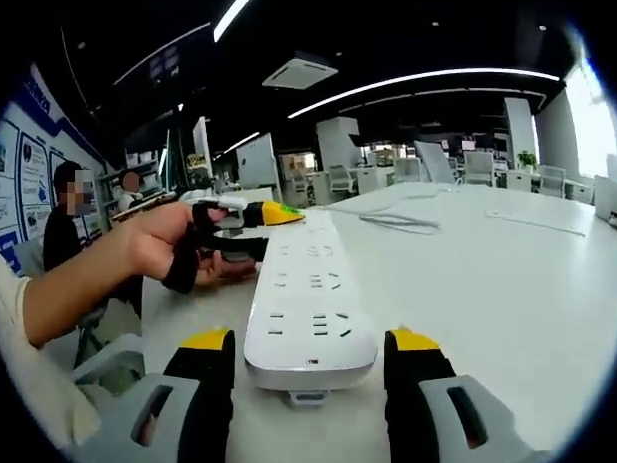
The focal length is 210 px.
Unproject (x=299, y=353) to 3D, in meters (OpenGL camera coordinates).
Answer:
(-0.004, -0.053, -0.081)

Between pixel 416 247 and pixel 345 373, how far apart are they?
0.793 feet

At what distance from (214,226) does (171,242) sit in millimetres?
57

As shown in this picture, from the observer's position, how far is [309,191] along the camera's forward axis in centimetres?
478.8

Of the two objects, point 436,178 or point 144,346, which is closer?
point 144,346

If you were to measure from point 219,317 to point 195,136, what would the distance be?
3.75 meters

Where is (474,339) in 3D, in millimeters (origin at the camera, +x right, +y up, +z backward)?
(118, -76, -99)

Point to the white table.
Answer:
(510,284)

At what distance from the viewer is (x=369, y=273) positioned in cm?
22.6

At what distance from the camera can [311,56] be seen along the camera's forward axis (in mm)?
2242

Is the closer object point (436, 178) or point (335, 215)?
point (335, 215)

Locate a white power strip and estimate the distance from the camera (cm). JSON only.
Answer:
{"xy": [310, 294], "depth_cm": 12.7}

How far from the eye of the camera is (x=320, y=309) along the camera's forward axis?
113 mm

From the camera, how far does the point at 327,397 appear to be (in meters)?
0.09

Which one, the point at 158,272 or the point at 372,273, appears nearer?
the point at 158,272

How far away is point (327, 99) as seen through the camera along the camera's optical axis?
4.04 meters

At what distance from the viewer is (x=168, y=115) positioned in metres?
0.64

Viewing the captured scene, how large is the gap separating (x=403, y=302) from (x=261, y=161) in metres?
2.43

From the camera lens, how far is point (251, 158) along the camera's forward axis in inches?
98.02

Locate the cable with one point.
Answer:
(400, 222)
